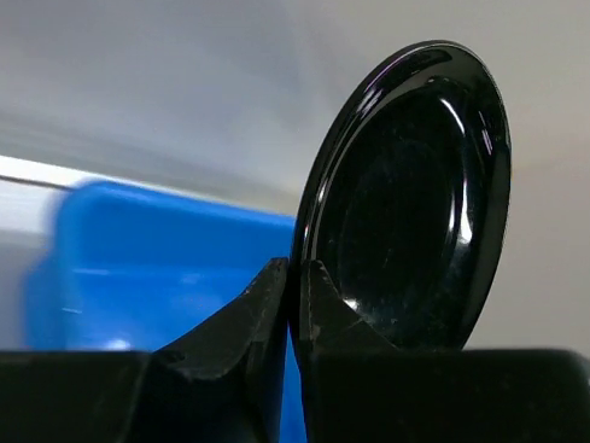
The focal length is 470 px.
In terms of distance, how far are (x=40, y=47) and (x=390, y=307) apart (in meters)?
0.294

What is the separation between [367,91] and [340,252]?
0.198ft

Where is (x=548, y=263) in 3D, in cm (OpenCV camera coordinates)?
(45.2, 7.5, 81.4)

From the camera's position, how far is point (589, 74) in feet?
1.899

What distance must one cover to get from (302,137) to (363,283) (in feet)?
1.206

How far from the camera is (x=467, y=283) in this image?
225 mm

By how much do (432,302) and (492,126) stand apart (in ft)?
0.280

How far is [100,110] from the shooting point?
401mm

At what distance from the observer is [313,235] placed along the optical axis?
0.482 ft

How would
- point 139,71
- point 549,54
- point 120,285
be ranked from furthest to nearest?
point 549,54 > point 120,285 > point 139,71

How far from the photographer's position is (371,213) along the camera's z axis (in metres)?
0.186

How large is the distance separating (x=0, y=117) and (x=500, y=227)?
1.238 feet

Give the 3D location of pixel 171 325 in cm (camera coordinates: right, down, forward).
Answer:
(-13.1, 11.1, 51.3)

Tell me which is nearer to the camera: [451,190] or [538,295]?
[451,190]

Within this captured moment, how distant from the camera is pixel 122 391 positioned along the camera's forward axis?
3.3 centimetres

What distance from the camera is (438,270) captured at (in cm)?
22.0

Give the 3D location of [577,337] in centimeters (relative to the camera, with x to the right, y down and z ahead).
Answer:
(48.2, 19.8, 77.5)

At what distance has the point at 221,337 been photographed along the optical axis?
8.5 cm

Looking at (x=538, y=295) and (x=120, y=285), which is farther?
(x=538, y=295)

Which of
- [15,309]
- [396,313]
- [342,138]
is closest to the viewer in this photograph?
[342,138]

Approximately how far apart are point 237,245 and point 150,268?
0.093m

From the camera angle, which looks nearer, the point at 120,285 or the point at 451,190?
the point at 451,190

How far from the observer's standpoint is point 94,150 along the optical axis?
18.23 inches
